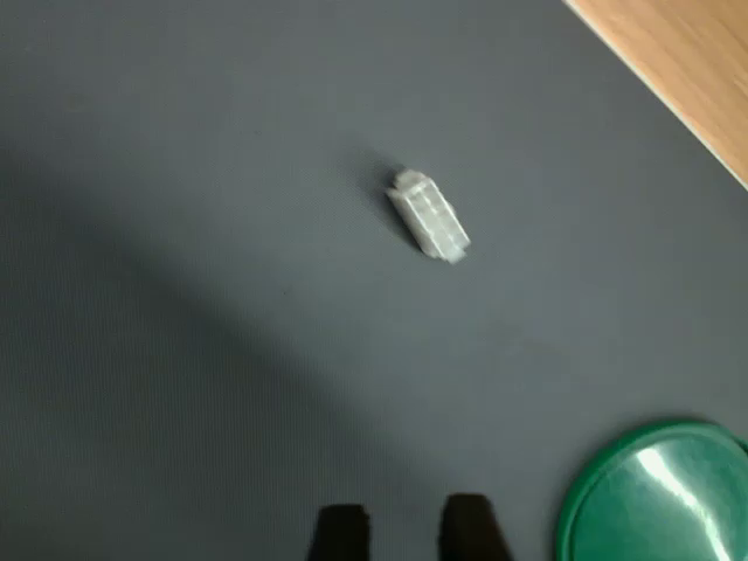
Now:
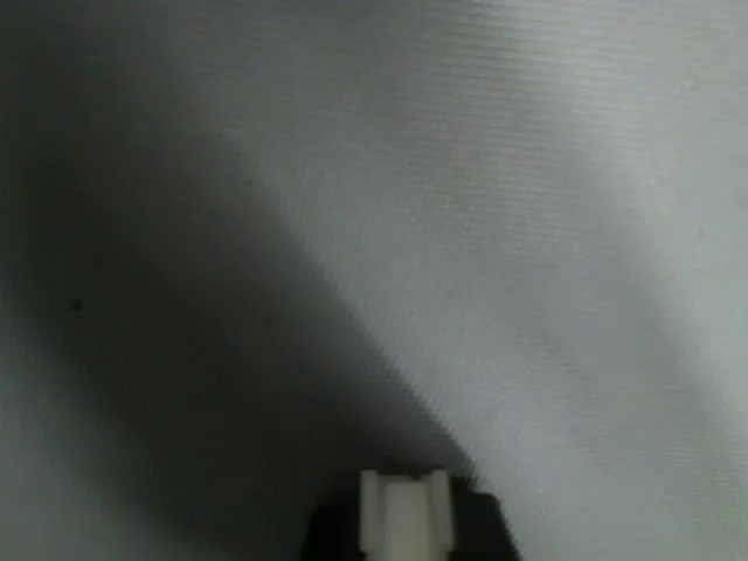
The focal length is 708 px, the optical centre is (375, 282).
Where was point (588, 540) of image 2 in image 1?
[491, 213]
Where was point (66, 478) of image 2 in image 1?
[259, 223]
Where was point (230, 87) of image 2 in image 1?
[289, 40]
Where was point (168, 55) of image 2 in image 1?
[267, 34]
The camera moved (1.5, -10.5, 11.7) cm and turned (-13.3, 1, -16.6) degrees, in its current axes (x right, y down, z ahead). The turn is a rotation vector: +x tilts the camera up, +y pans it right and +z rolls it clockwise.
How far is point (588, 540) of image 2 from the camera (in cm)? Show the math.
Match in image 1: (491, 213)
Lens distortion: small
Without the rotation = (491, 213) rotated by (13.3, -1, 16.6) degrees = (523, 80)
Parallax in y = 80 - 540 = -460 px
Pixels from centre = 80 - 282 = -202 px
Depth = (focal length * move down - pixels from centre * move ahead) / parallax = (708 * (-10.5) - (-202) * 11.7) / (-460) = (-7434 - (-2363.4)) / (-460) = -5070.6 / (-460) = 11.0 cm
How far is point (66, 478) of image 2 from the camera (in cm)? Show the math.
Match in image 1: (259, 223)
Lens distortion: small
Without the rotation = (259, 223) rotated by (13.3, -1, 16.6) degrees = (287, 18)
Parallax in y = 18 - 478 = -460 px
Pixels from centre = 18 - 282 = -264 px
Depth = (focal length * move down - pixels from centre * move ahead) / parallax = (708 * (-10.5) - (-264) * 11.7) / (-460) = (-7434 - (-3088.8)) / (-460) = -4345.2 / (-460) = 9.4 cm
